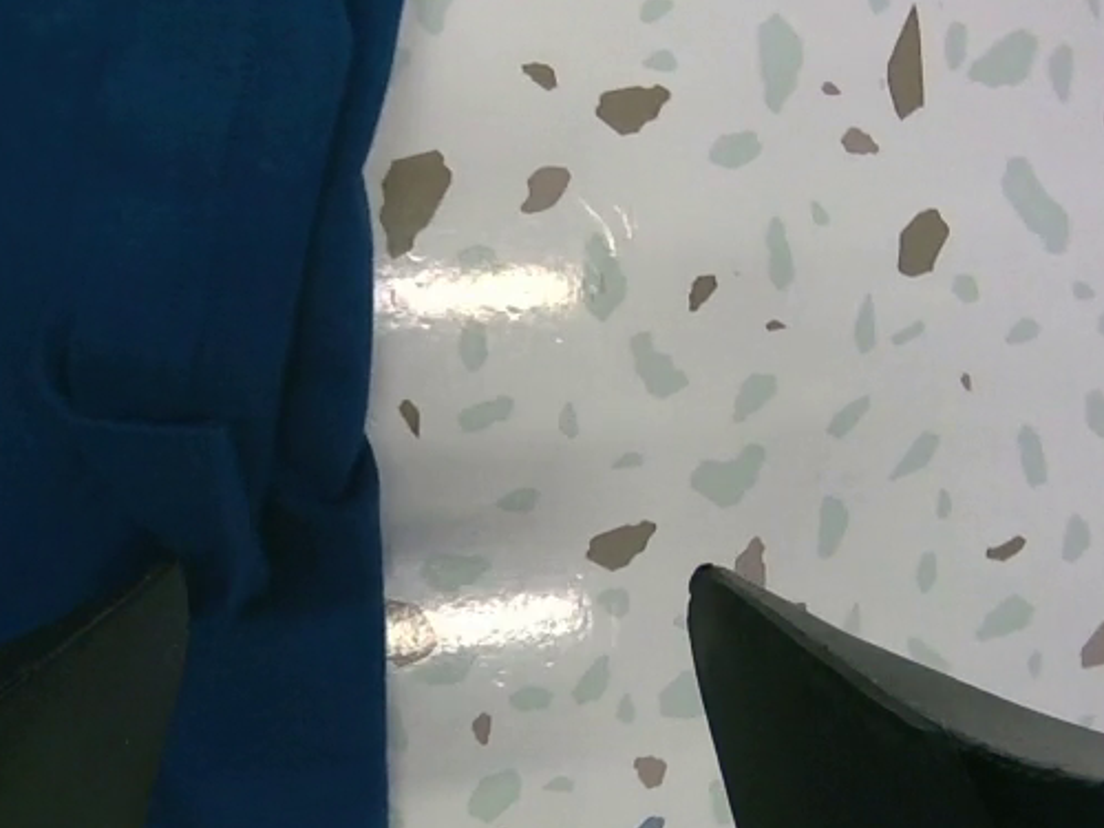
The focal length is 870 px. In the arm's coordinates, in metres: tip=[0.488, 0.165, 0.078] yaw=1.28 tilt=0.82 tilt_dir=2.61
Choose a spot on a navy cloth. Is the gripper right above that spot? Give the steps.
Navy cloth: pixel (45, 243)
Where the gripper would land: (383, 542)
Gap right in the image ≈ -0.069 m
Gap up in the image ≈ 0.064 m
Image right, in the arm's axes = (cos(yaw), sin(yaw)) = (cos(1.28), sin(1.28)) = (0.287, 0.958)
Image up, in the arm's axes = (-sin(yaw), cos(yaw)) = (-0.958, 0.287)
Move = gap right · image right + gap up · image up = -0.069 · (0.287, 0.958) + 0.064 · (-0.958, 0.287) = (-0.081, -0.048) m
Target = tip + move = (0.488, 0.165) + (-0.081, -0.048) = (0.407, 0.117) m
Distance to move = √((-0.081)² + (-0.048)²) = 0.094 m
Lined up (within 0.02 m)? 0.094 ≥ 0.02, so no
